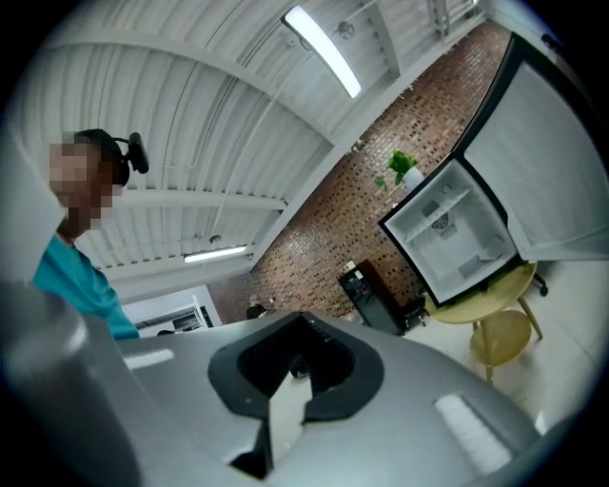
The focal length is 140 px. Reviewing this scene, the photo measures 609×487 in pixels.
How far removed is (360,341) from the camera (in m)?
0.062

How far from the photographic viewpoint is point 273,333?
0.071m

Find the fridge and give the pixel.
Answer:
[455,237]
